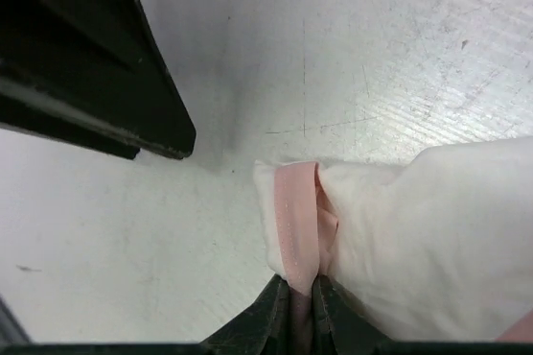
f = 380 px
The distance separating the small white pink-edged cloth brief at pixel (475, 242) from the fingertips is 67 millimeters.
